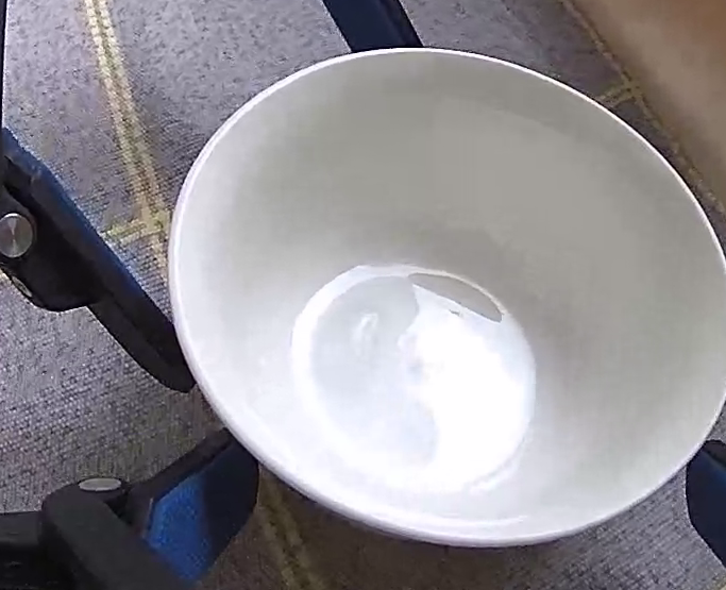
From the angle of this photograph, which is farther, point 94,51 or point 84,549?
point 94,51

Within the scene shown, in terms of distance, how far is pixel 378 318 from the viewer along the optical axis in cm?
16.4

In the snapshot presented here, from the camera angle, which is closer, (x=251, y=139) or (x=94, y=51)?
(x=251, y=139)

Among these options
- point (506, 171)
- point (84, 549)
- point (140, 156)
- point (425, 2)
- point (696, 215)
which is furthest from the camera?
point (425, 2)

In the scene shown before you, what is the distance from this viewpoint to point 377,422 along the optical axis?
15.3 cm

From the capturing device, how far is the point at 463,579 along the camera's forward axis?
161 mm

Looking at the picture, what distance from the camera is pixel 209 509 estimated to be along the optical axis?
11.9 cm

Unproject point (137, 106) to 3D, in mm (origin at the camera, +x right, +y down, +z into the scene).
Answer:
(-67, -54, 221)

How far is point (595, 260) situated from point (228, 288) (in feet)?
0.24

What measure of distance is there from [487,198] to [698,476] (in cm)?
7.4

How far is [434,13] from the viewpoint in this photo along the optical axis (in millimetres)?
259

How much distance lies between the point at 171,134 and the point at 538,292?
114 mm

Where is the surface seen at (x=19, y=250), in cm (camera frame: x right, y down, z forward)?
(-5.7, -0.7, 12.3)

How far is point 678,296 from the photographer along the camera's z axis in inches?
5.60

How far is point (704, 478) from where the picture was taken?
4.63 inches

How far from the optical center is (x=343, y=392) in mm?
156

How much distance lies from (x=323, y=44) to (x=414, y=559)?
0.527 ft

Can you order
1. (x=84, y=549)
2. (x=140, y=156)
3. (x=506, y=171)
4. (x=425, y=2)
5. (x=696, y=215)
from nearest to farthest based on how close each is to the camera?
(x=84, y=549)
(x=696, y=215)
(x=506, y=171)
(x=140, y=156)
(x=425, y=2)

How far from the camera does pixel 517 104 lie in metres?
0.16

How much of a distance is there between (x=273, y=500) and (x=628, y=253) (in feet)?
0.30

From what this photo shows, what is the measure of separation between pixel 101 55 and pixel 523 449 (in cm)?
17.4

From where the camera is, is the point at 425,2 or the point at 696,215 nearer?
the point at 696,215

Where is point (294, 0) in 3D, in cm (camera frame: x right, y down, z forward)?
(-2.5, -9.9, 25.4)
